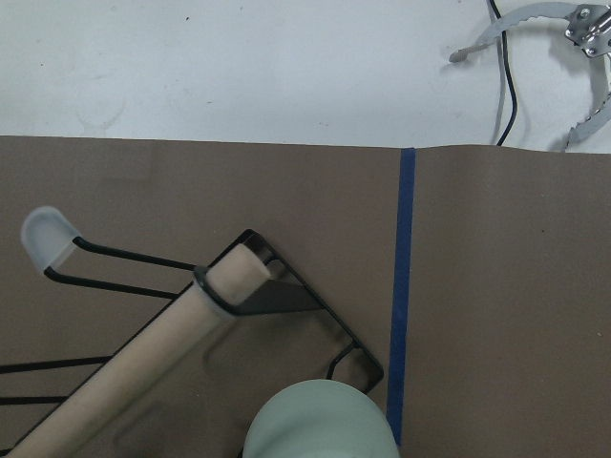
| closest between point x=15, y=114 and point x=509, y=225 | Point x=509, y=225. |
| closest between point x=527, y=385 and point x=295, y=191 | Point x=527, y=385. |
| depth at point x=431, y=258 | 295 millimeters. |
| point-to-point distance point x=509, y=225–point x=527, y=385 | 101 millimeters. |
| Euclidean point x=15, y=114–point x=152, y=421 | 394 millimeters. |
